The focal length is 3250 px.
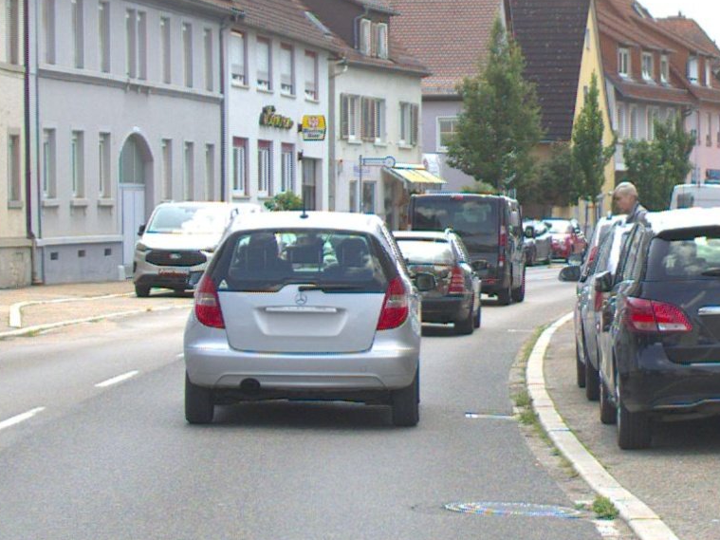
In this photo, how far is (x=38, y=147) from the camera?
68.0m

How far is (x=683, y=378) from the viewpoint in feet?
67.6

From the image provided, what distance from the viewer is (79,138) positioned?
7162 centimetres

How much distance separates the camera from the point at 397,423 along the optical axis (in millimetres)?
24444

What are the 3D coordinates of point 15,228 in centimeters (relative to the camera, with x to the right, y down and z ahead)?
(-695, -83, 6557)

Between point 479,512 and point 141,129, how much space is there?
60.3m

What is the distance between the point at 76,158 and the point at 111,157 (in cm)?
256

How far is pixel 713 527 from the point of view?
16.1 metres

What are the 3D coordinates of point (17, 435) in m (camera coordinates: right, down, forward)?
(-2.37, 1.14, 22.50)

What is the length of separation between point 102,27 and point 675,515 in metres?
58.0

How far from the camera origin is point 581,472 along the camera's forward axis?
1994 cm

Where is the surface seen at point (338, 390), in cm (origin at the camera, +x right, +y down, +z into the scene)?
(-16, 86, 2325)

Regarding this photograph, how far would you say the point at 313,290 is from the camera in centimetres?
2339

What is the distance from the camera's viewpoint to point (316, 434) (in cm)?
2323

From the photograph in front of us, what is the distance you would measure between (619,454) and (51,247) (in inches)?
1893

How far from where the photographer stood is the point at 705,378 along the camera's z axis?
20548 millimetres
